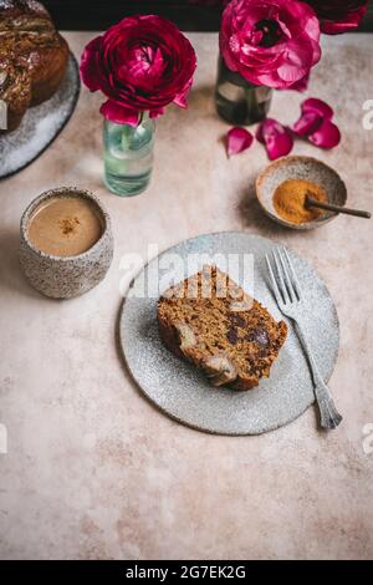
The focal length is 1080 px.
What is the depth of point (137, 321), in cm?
96.8
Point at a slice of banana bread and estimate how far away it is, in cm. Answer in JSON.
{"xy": [220, 329], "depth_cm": 94.5}
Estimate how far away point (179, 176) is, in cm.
106.3
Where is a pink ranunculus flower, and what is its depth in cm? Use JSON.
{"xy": [139, 67], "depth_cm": 90.9}
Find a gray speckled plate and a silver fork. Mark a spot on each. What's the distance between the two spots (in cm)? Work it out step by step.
Gray speckled plate: pixel (194, 387), depth ≈ 93.8 cm
Silver fork: pixel (294, 311), depth ≈ 97.9 cm
Offset in the image plane ≈ 11.2 cm
Depth offset = 97.9 − 93.8 = 4.1 cm
Total distance = √(offset in the image plane² + depth offset²) = √(11.2² + 4.1²) = 11.9 cm
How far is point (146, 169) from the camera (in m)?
1.03
